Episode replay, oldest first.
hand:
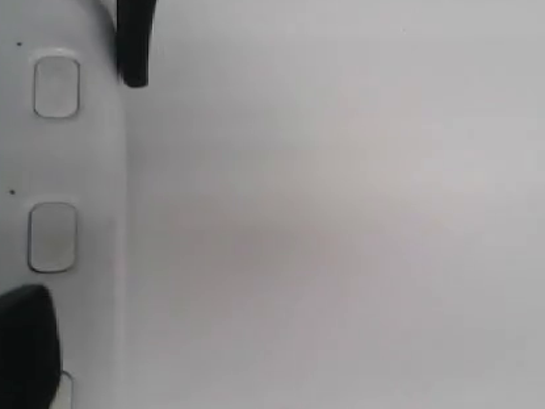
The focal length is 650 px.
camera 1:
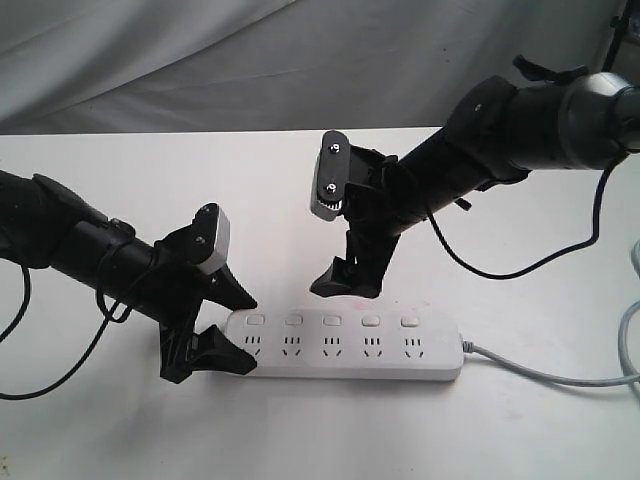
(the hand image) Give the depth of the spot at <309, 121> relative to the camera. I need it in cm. about 21.8 cm
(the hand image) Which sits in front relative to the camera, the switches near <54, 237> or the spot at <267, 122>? the switches near <54, 237>
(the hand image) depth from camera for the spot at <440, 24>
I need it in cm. about 23.3 cm
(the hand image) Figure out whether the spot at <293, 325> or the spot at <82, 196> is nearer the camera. the spot at <82, 196>
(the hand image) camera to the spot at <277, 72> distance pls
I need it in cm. about 22.0 cm
